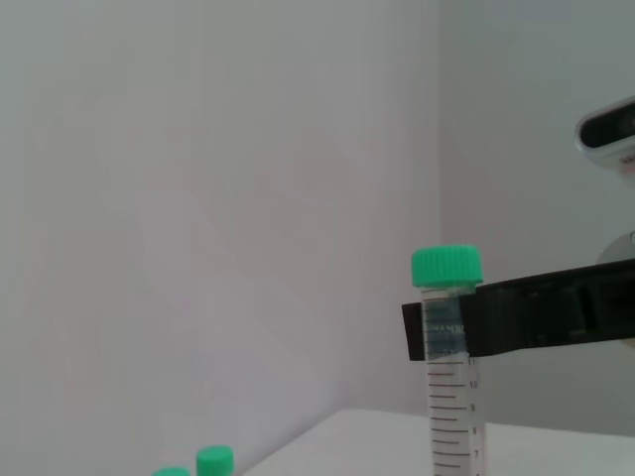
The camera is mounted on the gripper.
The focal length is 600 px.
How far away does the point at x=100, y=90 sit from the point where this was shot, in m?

0.423

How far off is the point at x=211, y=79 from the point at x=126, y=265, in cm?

19.0

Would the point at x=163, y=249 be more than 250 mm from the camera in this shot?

Yep.

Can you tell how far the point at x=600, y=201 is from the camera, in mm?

892

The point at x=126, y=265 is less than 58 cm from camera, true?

Yep.

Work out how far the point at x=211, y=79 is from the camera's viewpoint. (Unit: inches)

20.9

